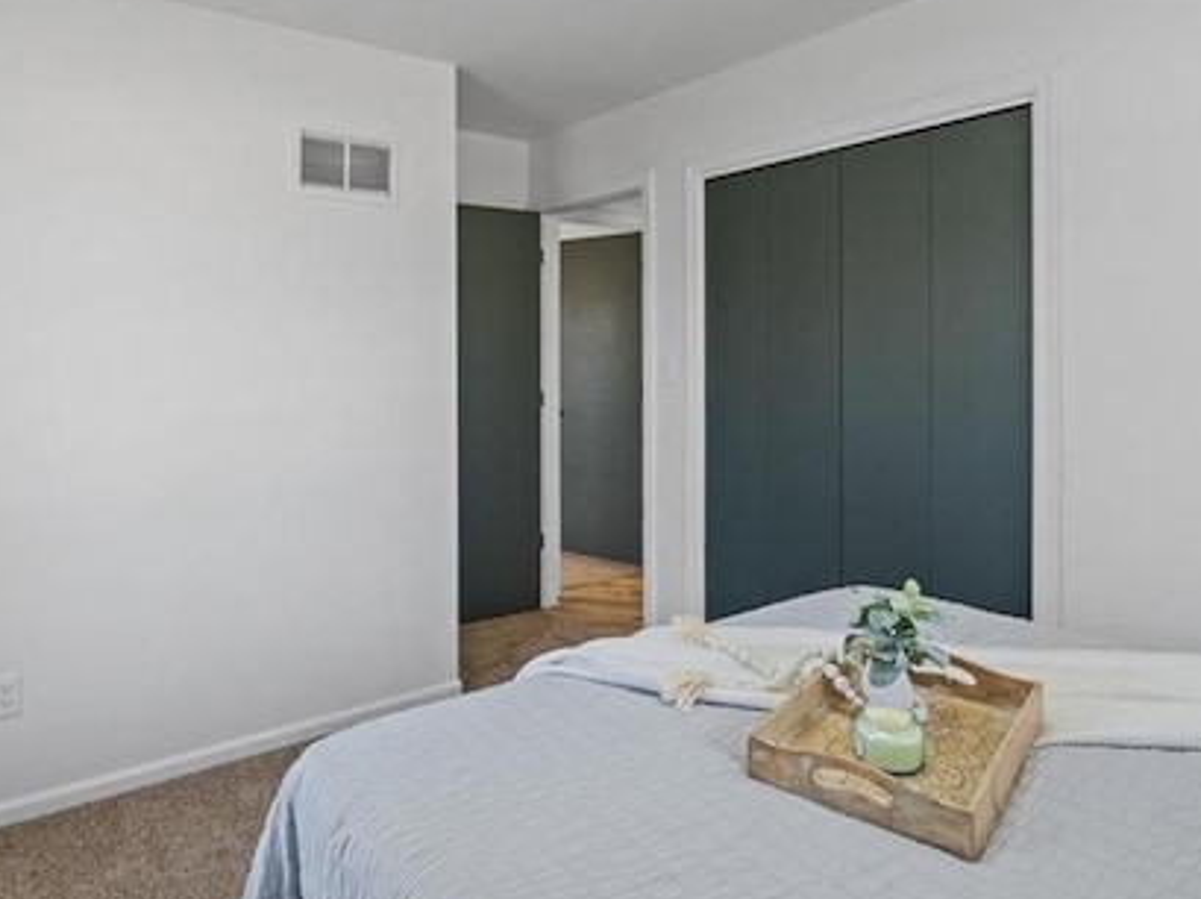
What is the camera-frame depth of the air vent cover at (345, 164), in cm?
305.3
